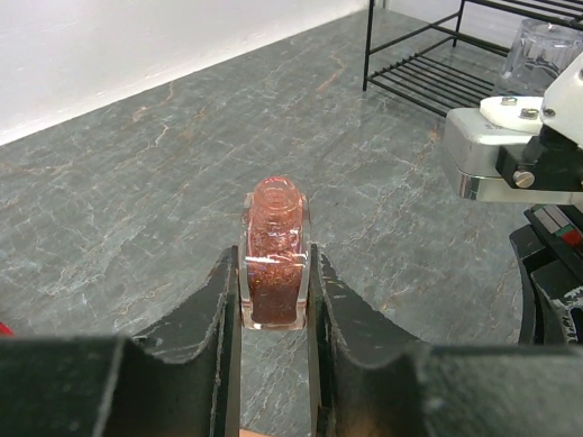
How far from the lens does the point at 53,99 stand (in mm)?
548

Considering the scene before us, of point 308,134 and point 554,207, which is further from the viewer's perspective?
point 308,134

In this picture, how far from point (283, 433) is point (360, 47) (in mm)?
565

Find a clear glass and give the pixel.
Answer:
[543, 45]

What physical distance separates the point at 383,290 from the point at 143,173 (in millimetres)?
277

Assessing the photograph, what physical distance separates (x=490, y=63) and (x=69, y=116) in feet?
1.860

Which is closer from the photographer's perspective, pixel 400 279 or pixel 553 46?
pixel 400 279

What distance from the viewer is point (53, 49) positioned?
1.708 feet

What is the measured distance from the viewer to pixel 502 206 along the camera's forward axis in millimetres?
404

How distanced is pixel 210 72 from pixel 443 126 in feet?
1.092

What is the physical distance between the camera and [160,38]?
600mm

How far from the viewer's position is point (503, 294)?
0.336 m

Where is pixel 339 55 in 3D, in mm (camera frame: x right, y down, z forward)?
(72, -242, 647)

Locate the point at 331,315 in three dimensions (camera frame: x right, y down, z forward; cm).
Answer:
(0.9, 2.2, 10.2)

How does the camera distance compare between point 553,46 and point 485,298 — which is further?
point 553,46

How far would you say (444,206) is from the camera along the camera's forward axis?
406 mm

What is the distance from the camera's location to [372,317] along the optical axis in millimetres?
100

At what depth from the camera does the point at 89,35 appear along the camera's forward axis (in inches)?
21.19
